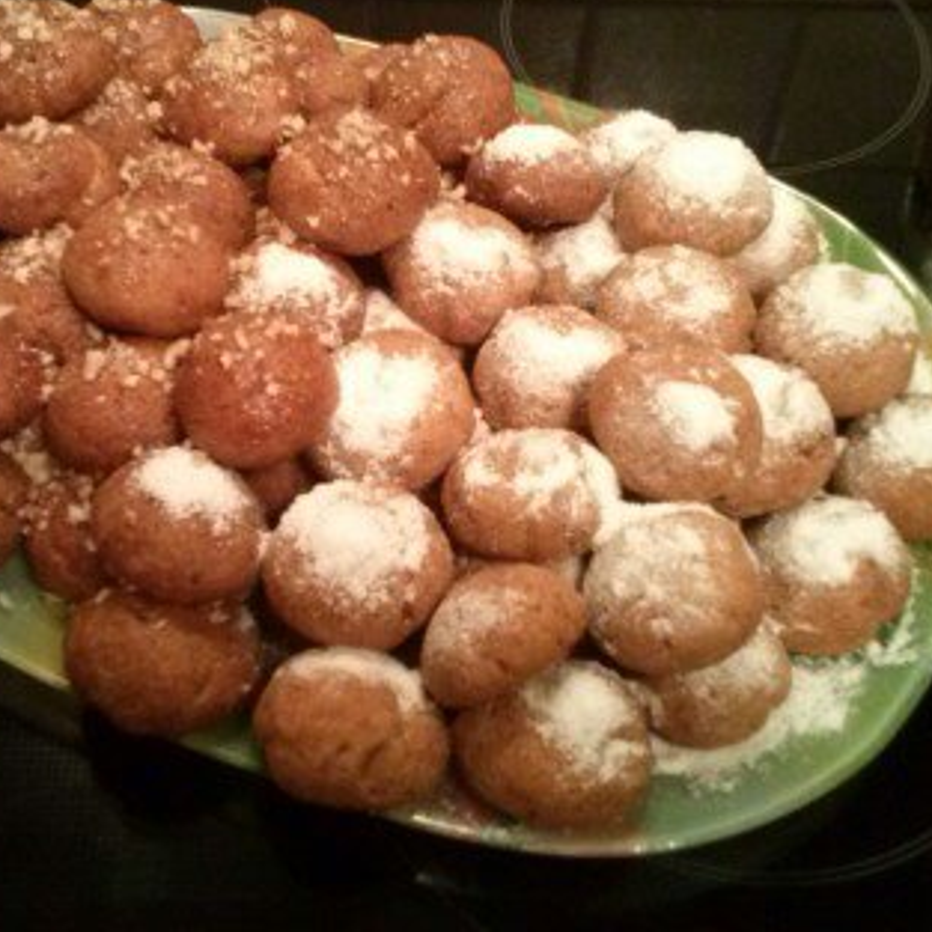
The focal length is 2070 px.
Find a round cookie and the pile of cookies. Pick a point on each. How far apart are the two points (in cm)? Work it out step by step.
Round cookie: pixel (558, 748), depth ≈ 44.7 cm
Pile of cookies: pixel (355, 397), depth ≈ 48.3 cm
Gap in the image plane ≈ 8.7 cm
Depth gap = 48.3 - 44.7 = 3.6 cm
Distance = sqrt(gap in the image plane^2 + depth gap^2) = sqrt(8.7^2 + 3.6^2) = 9.4 cm
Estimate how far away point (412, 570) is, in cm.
46.0
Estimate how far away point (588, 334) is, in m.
0.498
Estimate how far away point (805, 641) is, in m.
0.480
